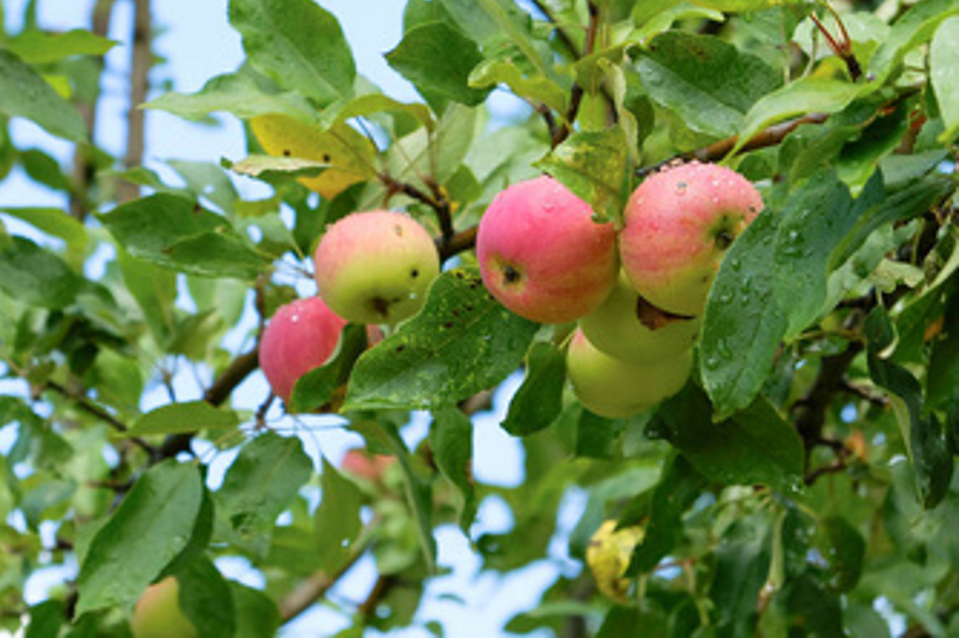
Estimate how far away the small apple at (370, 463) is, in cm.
294.7
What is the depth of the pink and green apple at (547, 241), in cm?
150.3
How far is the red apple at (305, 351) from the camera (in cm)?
173.8
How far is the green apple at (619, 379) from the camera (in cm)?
158.6
